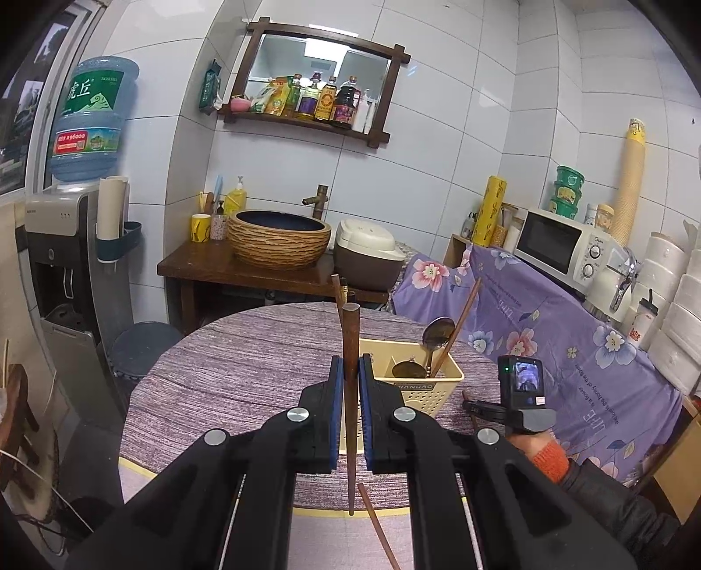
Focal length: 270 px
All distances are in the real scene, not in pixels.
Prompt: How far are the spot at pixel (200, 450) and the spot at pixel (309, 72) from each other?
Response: 135.5cm.

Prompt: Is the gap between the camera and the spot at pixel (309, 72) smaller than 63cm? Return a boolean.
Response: False

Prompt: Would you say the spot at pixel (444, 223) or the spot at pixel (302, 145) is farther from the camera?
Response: The spot at pixel (444, 223).

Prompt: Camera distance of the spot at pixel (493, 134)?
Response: 116.7cm.

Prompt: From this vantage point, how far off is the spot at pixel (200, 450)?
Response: 5.5cm.

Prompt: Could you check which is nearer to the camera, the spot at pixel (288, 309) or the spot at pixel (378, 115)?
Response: The spot at pixel (288, 309).

